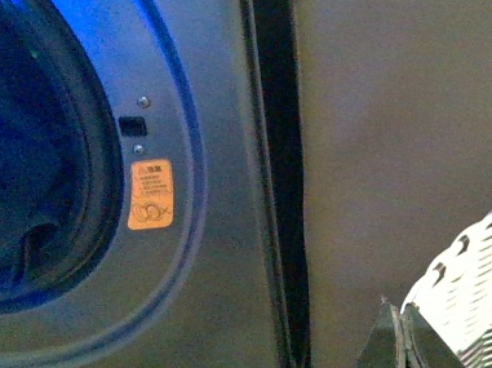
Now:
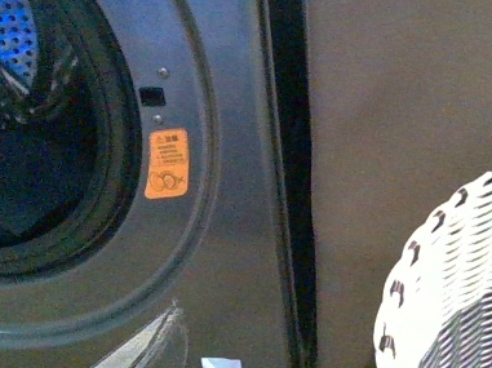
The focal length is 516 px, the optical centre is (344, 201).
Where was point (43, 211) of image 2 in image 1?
[21, 240]
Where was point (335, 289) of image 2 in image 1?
[329, 317]
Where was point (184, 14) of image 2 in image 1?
[164, 41]
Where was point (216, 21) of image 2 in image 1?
[199, 48]
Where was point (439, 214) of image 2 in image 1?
[439, 267]
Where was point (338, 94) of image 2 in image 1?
[332, 122]
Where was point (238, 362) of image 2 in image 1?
out of view
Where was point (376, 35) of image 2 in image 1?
[371, 61]
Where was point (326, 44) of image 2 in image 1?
[318, 70]
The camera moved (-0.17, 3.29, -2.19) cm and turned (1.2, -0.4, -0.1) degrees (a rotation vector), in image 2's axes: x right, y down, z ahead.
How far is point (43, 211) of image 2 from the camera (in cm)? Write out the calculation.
Same point in image 1: (21, 240)
Lens distortion: small
Without the rotation = (21, 240) rotated by (-1.2, 0.4, 0.1) degrees = (25, 250)
Parallax in y = 250 - 211 = 39 px
Pixels from centre = 250 - 201 = 49 px
Depth = (focal length * move down - pixels from centre * move ahead) / parallax = (516 * 3.29 - 49 * (-2.19)) / 39 = (1697.64 - (-107.31)) / 39 = 1804.95 / 39 = 46.3 cm
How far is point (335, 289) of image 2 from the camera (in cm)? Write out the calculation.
Same point in image 1: (329, 317)
Lens distortion: small
Without the rotation = (329, 317) rotated by (-1.2, 0.4, 0.1) degrees = (332, 328)
Parallax in y = 328 - 289 = 39 px
Pixels from centre = 328 - 201 = 127 px
Depth = (focal length * move down - pixels from centre * move ahead) / parallax = (516 * 3.29 - 127 * (-2.19)) / 39 = (1697.64 - (-278.13)) / 39 = 1975.77 / 39 = 50.7 cm
